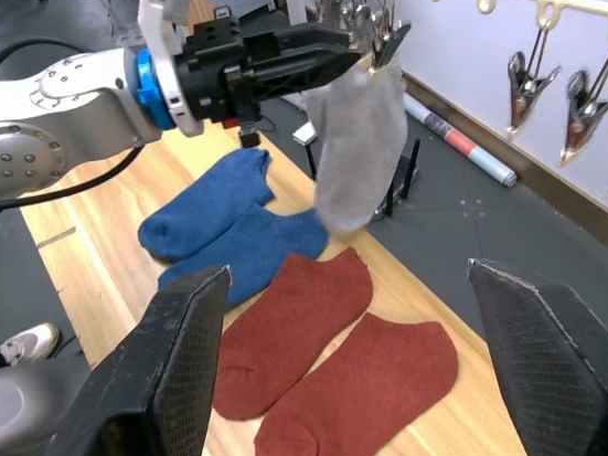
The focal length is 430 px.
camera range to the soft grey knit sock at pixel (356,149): 36.4 centimeters
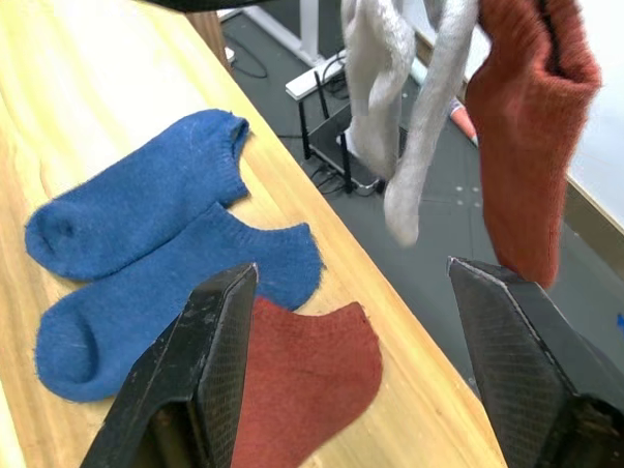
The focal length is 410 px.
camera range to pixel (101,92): 36.0 centimeters
